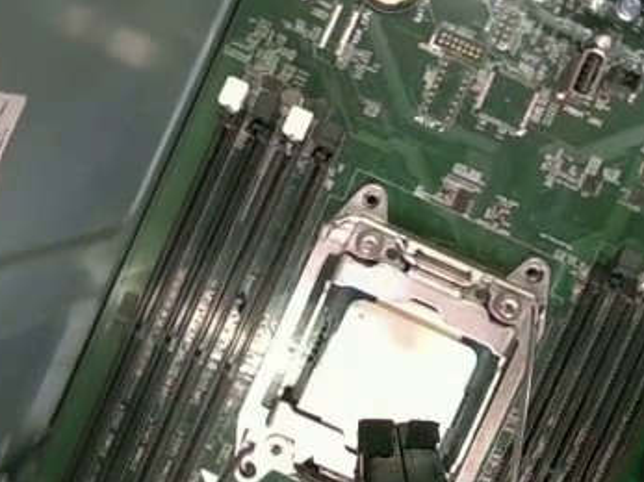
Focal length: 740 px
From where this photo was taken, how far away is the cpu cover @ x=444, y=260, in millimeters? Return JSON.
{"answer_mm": 225}
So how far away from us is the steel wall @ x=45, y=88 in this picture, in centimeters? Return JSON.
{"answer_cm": 13.4}
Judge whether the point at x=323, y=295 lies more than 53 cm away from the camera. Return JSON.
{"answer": false}
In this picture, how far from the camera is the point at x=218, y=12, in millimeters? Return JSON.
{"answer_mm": 217}
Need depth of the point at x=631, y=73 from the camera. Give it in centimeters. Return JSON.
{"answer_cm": 21.4}
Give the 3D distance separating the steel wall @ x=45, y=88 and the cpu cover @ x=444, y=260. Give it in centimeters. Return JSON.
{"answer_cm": 13.1}
